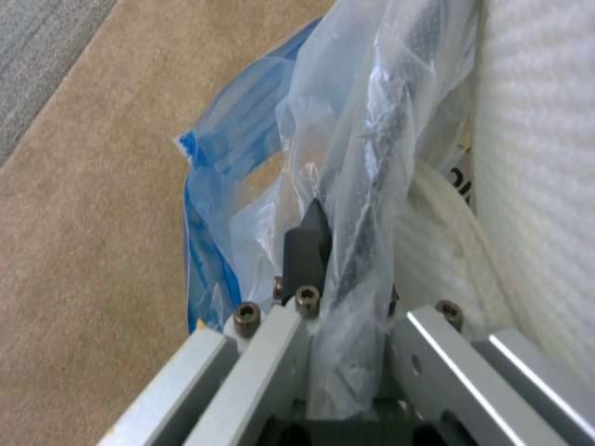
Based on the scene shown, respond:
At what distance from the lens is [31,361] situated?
0.426 m

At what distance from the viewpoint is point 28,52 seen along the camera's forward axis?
0.601 metres

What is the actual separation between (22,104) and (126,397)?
0.481 meters

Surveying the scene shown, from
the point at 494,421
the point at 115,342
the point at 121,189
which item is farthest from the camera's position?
the point at 121,189

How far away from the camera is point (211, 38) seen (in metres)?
0.666

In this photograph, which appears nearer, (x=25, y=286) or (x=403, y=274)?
(x=403, y=274)

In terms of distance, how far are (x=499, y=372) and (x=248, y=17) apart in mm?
759

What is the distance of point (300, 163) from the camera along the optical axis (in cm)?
15.6

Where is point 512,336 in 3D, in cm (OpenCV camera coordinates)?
(5.9, 2.3, 8.1)

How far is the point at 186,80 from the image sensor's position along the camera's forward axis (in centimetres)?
61.6

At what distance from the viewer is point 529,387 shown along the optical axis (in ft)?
0.234

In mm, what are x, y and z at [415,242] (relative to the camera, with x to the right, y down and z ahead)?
(49, 6, 125)

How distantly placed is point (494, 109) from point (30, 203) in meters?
0.641

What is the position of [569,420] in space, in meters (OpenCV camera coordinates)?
(0.058, 0.031, 0.063)

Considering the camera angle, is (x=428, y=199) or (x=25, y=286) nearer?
(x=428, y=199)

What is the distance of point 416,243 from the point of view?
12.5cm

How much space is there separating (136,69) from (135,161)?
16.8 centimetres

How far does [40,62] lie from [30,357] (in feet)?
1.419

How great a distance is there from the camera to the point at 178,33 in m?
0.656

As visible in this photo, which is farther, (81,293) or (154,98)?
(154,98)

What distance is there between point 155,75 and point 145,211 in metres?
0.231

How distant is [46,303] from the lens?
1.482 feet

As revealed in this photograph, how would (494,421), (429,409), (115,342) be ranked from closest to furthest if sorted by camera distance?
(494,421)
(429,409)
(115,342)
